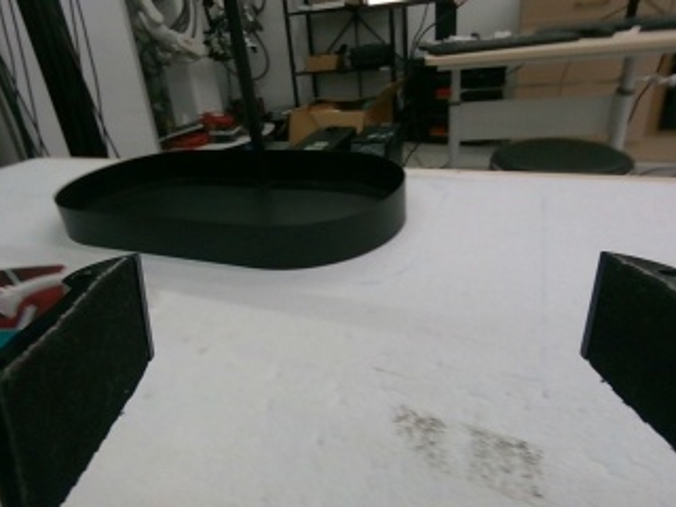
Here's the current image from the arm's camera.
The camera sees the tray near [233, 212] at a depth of 376 millimeters.
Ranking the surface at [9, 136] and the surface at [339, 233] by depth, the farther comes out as the surface at [9, 136].
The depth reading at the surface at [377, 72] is 3122 millimeters.
